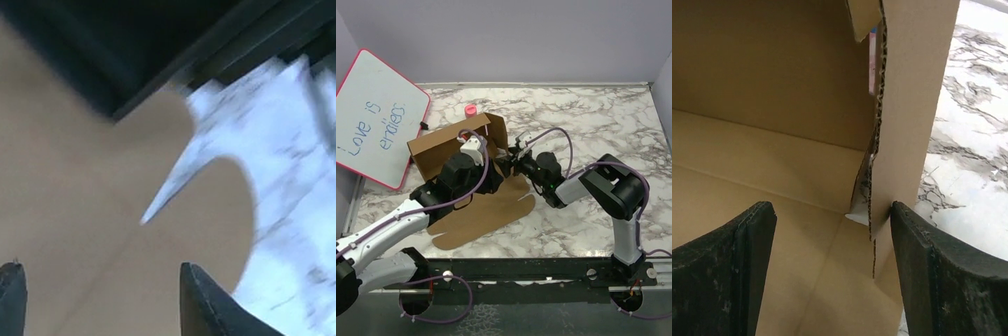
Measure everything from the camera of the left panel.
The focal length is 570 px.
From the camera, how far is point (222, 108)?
0.307 metres

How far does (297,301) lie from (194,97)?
0.123 meters

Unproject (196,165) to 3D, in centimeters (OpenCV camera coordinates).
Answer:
(1.4, -0.1, 29.4)

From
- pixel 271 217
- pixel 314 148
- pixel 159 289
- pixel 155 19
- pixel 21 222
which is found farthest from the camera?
pixel 314 148

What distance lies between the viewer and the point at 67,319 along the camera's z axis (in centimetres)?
24.9

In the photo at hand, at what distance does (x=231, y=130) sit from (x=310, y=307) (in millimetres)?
107

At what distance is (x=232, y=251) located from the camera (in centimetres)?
29.7

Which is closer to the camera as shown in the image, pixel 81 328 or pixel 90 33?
pixel 90 33

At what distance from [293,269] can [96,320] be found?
0.117 m

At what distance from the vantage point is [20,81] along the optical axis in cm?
25.6

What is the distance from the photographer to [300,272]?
316mm

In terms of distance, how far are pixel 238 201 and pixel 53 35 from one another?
0.158 m

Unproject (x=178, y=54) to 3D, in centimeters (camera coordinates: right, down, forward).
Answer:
(0.2, -2.9, 14.8)

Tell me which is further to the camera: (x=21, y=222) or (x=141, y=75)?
(x=21, y=222)

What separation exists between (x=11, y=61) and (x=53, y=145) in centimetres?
4.2

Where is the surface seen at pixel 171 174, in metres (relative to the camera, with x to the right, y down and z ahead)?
(0.001, 0.003, 0.286)

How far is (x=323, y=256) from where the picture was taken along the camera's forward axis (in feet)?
1.067

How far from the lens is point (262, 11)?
124 millimetres

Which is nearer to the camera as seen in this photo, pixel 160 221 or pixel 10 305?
pixel 10 305

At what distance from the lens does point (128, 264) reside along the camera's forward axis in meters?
0.268

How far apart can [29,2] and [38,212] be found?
0.357 ft

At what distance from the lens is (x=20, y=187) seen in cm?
24.8

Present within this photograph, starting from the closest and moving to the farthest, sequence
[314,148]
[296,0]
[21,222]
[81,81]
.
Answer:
[296,0] < [81,81] < [21,222] < [314,148]
